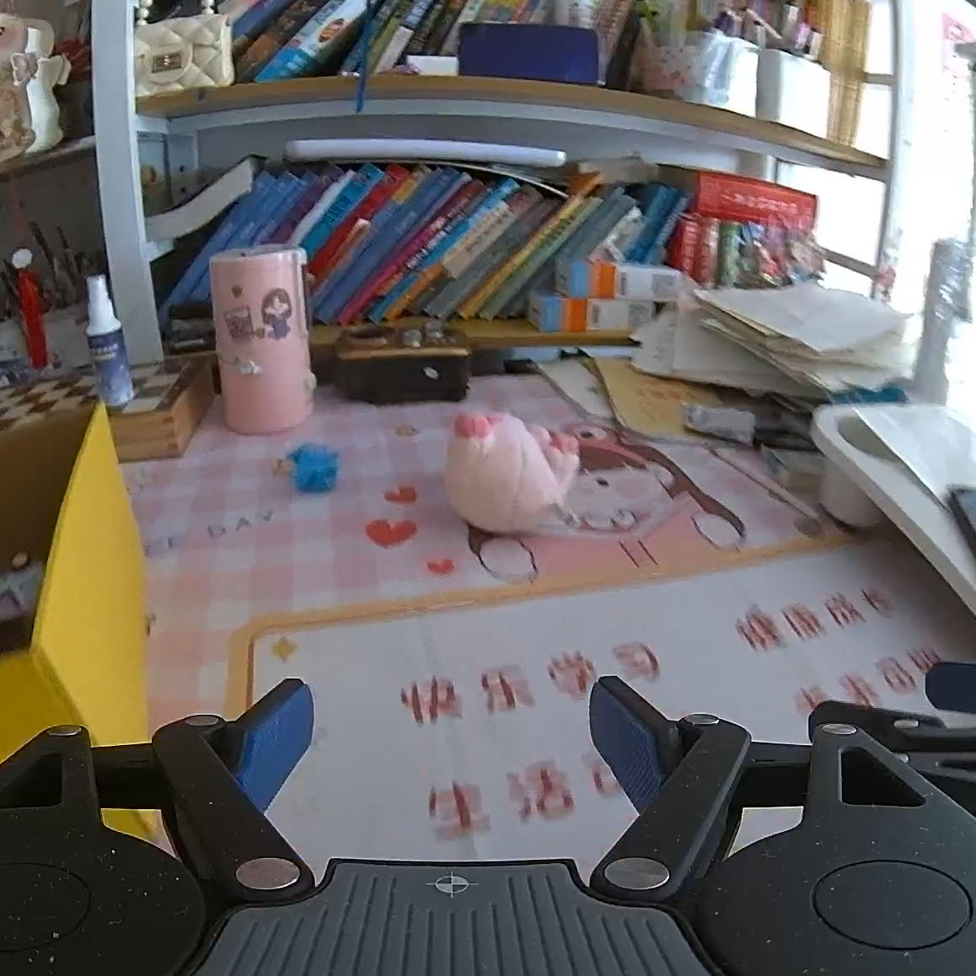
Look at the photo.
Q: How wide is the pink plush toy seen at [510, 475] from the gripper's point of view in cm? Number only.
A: 7.7
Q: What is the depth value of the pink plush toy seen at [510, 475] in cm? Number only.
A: 37.9
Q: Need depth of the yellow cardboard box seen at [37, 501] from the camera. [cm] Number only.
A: 32.5
